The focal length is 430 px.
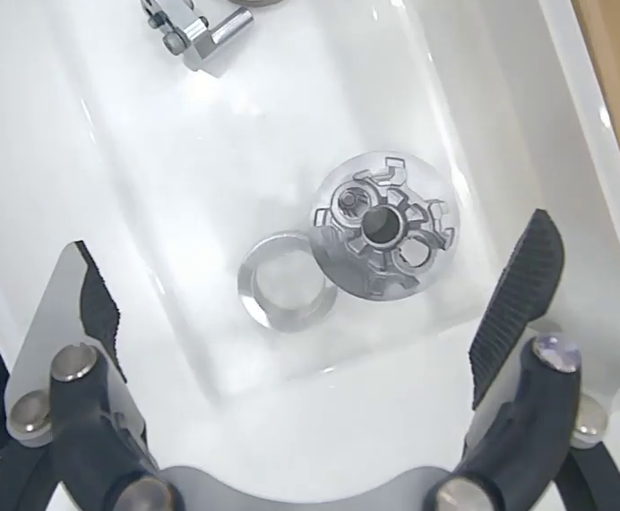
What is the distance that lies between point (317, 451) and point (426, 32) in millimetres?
224

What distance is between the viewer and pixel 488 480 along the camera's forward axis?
0.216 feet

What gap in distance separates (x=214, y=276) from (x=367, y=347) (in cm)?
8.7

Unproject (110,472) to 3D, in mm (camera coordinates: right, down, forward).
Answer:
(-30, 33, 71)

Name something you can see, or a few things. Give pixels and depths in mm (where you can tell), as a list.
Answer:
- ring [288, 280]
- bracket [186, 27]: 185 mm
- gear [383, 236]: 170 mm

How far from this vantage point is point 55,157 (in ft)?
0.69

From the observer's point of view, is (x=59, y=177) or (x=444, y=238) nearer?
(x=444, y=238)

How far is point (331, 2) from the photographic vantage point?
0.20 meters

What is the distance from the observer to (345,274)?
0.18m

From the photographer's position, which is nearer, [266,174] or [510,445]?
[510,445]

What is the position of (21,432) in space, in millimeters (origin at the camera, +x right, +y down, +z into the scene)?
(-51, 31, 81)

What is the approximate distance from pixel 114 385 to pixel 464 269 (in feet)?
0.59

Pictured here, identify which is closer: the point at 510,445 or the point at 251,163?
the point at 510,445

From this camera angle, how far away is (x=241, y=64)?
0.21 m

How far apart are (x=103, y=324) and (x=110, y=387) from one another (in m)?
0.02

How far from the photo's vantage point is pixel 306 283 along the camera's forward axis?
22.6 centimetres

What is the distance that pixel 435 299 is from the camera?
0.23 m

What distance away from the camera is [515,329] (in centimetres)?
8.8
